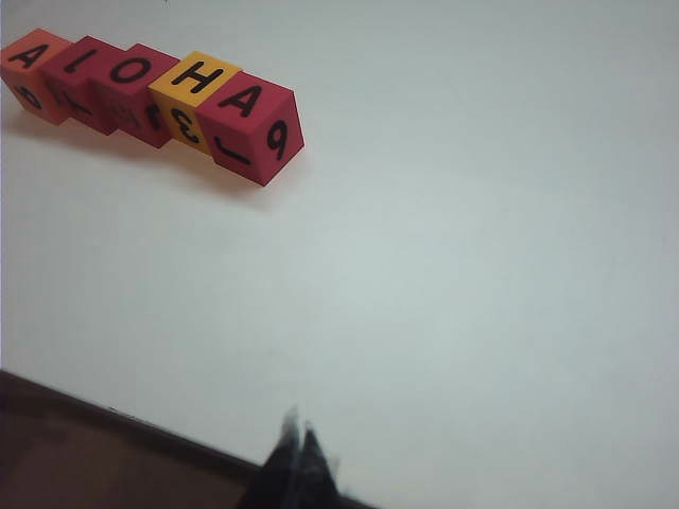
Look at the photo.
The orange block at [27, 53] has a depth from the camera of 15.4 in.
The width across the pink block at [248, 121] works out to 2.7 in.
